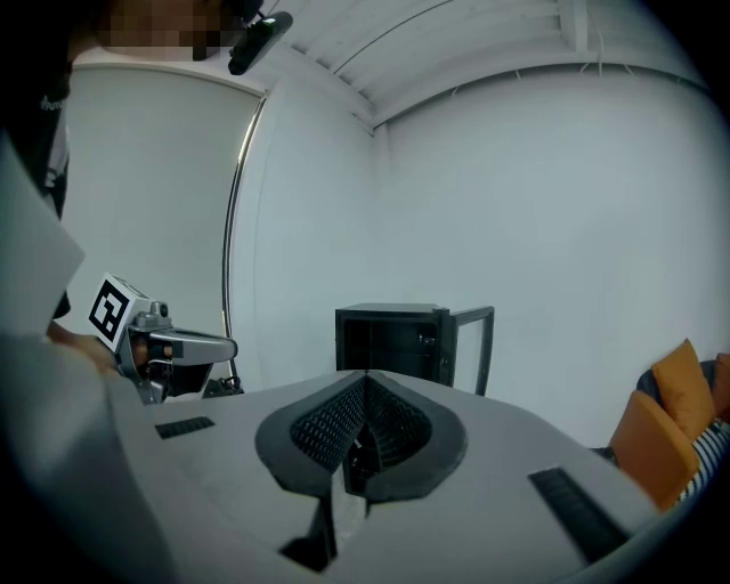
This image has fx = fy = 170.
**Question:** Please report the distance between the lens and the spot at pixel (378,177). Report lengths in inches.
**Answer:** That's 54.2 in.

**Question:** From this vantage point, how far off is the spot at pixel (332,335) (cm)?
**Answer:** It's 106.7 cm away.

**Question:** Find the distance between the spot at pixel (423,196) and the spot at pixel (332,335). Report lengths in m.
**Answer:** It's about 1.171 m.

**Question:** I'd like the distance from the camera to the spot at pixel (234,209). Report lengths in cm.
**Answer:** I'd estimate 72.4 cm.

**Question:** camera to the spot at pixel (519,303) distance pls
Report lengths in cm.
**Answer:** 77.5 cm from the camera.

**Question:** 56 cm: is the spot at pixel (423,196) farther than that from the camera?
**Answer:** yep

